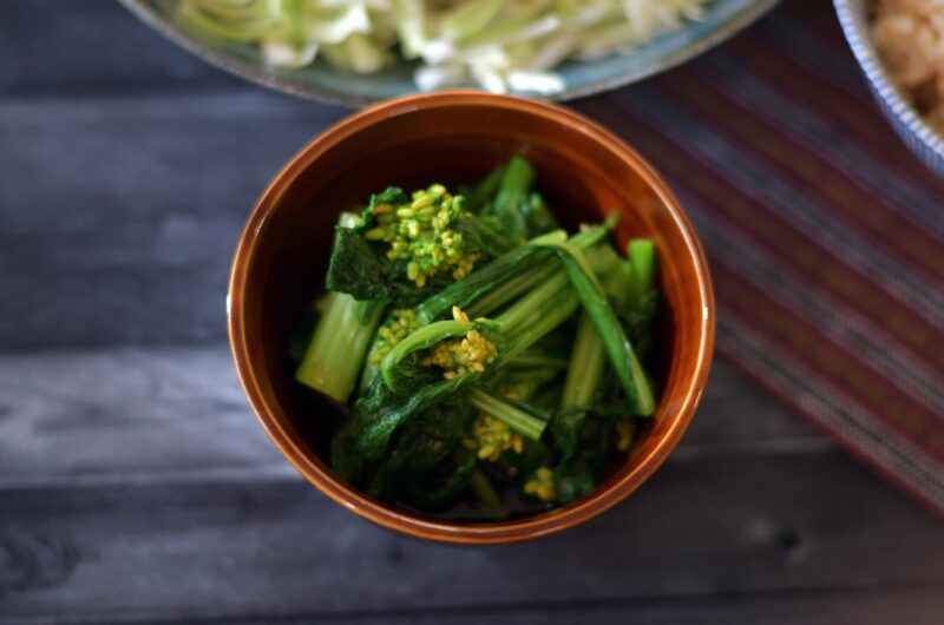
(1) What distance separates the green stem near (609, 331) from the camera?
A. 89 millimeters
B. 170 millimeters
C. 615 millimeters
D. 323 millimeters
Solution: D
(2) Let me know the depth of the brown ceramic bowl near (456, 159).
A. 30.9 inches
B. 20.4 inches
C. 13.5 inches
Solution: C
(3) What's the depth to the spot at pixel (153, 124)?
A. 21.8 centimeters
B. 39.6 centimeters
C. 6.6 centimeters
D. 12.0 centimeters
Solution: B
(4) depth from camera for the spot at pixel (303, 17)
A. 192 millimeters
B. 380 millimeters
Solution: B
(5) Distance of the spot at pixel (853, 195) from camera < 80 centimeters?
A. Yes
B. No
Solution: A
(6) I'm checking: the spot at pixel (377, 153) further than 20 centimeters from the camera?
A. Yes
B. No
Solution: A
